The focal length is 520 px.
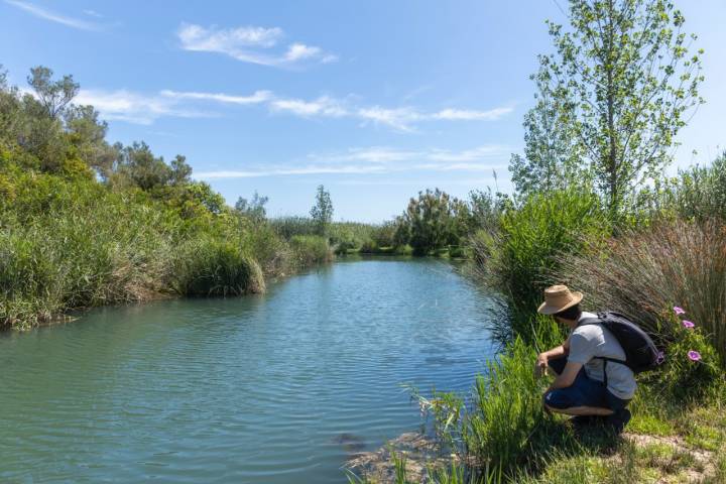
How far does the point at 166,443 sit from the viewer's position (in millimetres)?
6195

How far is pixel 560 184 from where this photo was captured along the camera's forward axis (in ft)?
41.9

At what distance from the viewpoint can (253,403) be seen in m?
7.69

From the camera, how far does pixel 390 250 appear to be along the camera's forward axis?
208 ft

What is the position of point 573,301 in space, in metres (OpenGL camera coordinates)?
(1.92, -0.55, -4.72)

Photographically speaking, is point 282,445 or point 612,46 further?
point 612,46

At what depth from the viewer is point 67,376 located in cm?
929

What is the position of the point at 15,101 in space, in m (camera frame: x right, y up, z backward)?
(-25.99, 10.52, -38.75)

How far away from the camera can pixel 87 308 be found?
16.7 m

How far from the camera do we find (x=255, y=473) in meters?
5.32

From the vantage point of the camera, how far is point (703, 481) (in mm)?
3389

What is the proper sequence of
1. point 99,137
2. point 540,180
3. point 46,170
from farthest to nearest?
point 99,137
point 46,170
point 540,180

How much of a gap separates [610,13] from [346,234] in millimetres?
54758

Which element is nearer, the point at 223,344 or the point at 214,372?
the point at 214,372

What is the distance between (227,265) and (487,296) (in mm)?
13227

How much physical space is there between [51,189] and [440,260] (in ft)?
106

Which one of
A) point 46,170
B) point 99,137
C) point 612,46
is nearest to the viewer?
point 612,46

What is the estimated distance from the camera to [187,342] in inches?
483

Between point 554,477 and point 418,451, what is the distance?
2.10m

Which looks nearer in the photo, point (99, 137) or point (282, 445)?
point (282, 445)

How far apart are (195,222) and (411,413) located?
21.5m

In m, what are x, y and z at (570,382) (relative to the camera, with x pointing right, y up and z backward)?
(1.75, -1.19, -4.37)

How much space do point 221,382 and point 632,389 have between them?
658cm
